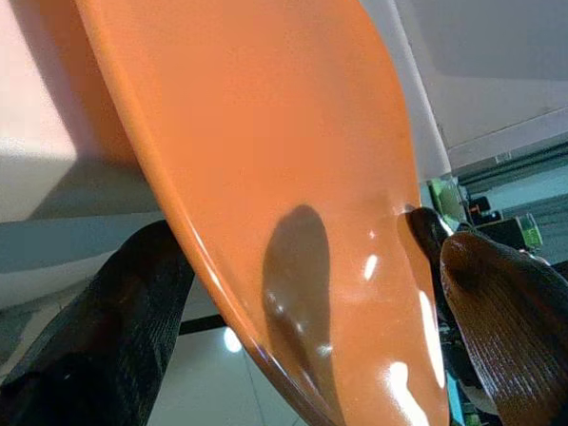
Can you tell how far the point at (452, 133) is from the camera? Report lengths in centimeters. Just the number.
34.9
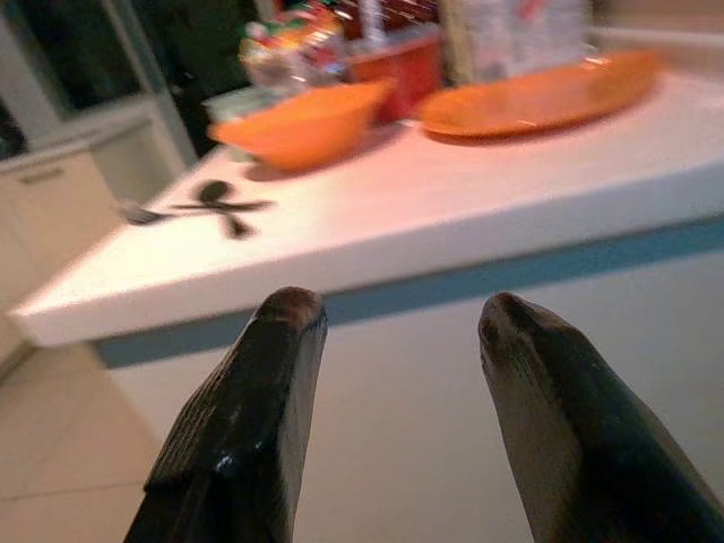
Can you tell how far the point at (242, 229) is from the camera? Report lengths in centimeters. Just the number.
38.8
